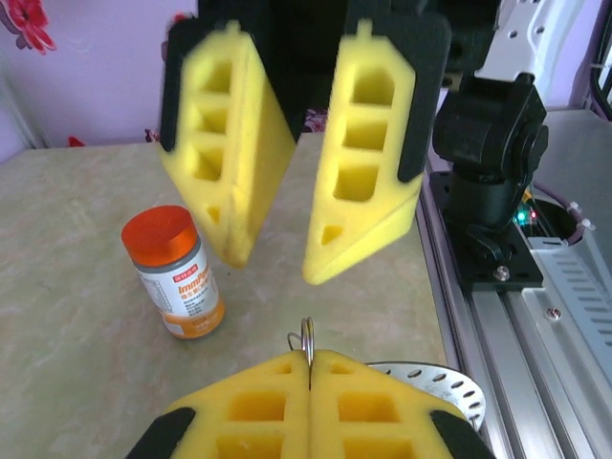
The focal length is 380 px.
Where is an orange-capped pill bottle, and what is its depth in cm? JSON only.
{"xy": [163, 243], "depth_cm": 26.0}
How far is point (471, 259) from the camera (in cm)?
35.1
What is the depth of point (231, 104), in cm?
10.1
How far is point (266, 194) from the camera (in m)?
0.126
